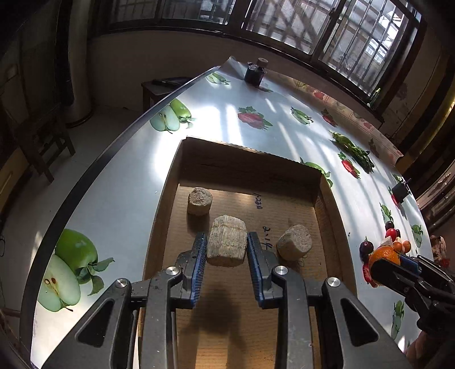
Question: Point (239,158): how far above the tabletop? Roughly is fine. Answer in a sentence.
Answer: Its height is 2 centimetres.

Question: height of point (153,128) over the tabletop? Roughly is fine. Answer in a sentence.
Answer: Its height is 2 centimetres.

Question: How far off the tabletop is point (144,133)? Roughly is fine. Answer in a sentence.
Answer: It's 2 centimetres up.

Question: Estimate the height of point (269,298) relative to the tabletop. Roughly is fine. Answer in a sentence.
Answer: Its height is 9 centimetres.

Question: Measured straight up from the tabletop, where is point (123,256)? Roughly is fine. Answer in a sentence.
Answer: It's 0 centimetres up.

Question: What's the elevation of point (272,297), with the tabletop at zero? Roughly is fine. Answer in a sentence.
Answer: Its height is 9 centimetres.

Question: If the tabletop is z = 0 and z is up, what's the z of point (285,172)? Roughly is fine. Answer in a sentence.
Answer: Its height is 2 centimetres.

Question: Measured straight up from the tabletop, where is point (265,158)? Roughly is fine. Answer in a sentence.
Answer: Its height is 3 centimetres.

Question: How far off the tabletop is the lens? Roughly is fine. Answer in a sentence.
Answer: It's 16 centimetres up.

